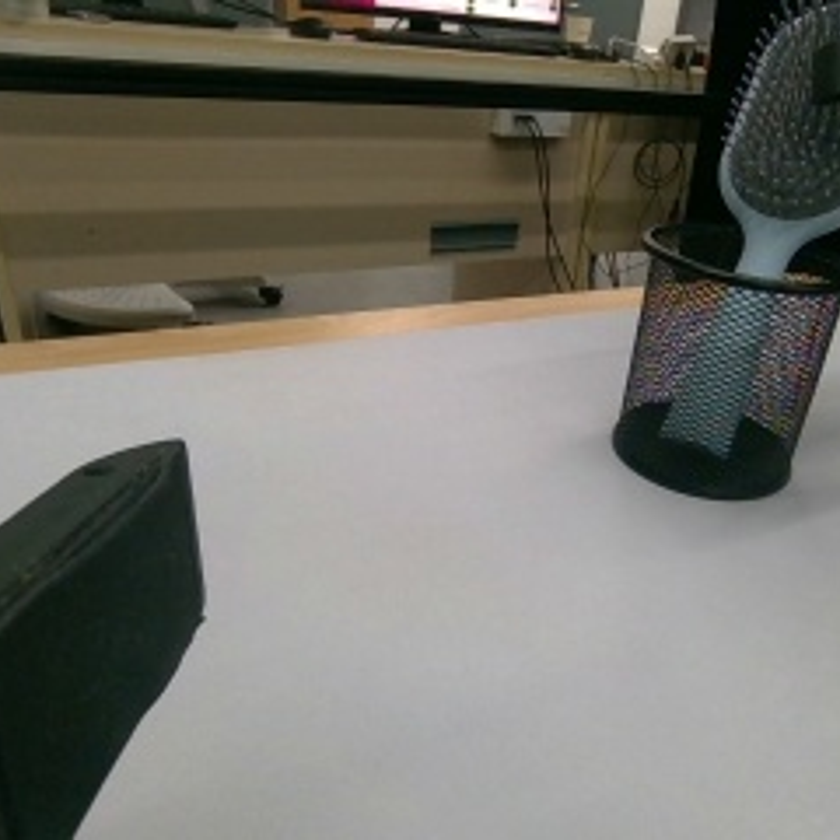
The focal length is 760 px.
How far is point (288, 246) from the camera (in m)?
1.468
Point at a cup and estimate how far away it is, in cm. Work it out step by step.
Position in the image: (733, 334)
Endpoints: (638, 339), (813, 388)
Apparent size = √((813 − 638)² + (388 − 339)²) = 182 px
Physical size ≈ 7.4 cm
Depth = focal length × physical size ÷ apparent size = 760 × 7.4 ÷ 182 = 30.9 cm
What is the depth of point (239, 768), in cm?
19.1
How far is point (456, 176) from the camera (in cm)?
155.2
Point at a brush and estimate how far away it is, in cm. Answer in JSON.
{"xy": [806, 155], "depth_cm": 32.1}
